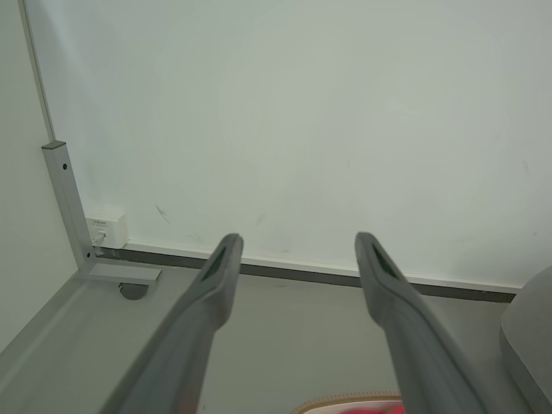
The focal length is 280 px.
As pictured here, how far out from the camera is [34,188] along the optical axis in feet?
1.744

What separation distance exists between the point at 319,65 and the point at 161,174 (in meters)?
0.447

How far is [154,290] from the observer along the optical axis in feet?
2.444

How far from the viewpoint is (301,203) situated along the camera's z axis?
719 millimetres

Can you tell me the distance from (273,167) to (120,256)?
0.506 metres

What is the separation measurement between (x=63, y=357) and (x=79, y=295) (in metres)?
0.176

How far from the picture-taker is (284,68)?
58.4 cm

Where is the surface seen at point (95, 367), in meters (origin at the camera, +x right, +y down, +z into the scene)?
(-0.361, 0.321, 0.550)

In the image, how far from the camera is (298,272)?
2.663 ft

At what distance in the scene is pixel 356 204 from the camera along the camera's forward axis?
707 mm

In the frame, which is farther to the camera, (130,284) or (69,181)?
(130,284)

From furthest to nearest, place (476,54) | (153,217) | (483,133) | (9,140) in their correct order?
1. (153,217)
2. (483,133)
3. (476,54)
4. (9,140)

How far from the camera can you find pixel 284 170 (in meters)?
0.683

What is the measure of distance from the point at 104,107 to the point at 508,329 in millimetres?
1028

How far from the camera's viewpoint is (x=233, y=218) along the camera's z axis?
75.3 centimetres

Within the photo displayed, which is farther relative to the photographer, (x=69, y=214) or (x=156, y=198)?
(x=156, y=198)

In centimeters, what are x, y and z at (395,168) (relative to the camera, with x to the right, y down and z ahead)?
(28.5, -9.2, 65.6)

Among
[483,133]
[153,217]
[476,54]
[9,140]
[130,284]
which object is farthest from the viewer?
[153,217]

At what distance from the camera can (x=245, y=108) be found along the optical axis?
2.053 ft

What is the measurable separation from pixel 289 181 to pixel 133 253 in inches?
19.25

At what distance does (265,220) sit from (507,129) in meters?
0.604

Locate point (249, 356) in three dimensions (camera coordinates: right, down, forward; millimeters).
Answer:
(-57, 329, 603)

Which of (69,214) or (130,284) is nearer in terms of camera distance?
(69,214)
